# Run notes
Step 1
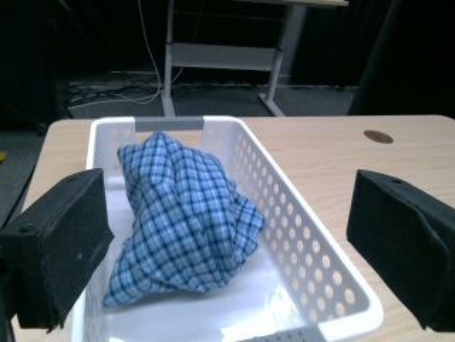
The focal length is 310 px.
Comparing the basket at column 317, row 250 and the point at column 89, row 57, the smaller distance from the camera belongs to the basket at column 317, row 250.
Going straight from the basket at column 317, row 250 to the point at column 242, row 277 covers 75 mm.
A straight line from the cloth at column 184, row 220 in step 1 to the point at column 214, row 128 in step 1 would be 181 mm long.
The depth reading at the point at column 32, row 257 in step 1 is 59 mm.
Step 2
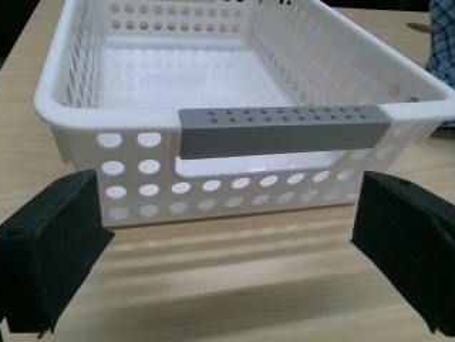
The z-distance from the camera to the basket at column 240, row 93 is 266 mm.
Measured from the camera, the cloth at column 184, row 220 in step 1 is 211 mm away.
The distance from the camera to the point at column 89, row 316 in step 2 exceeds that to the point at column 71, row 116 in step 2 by 25 mm.
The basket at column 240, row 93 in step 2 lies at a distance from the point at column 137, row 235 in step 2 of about 162 mm.
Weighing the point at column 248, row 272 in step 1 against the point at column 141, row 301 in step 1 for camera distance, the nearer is the point at column 141, row 301 in step 1.
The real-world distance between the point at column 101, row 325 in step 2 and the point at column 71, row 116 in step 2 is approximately 82 mm.
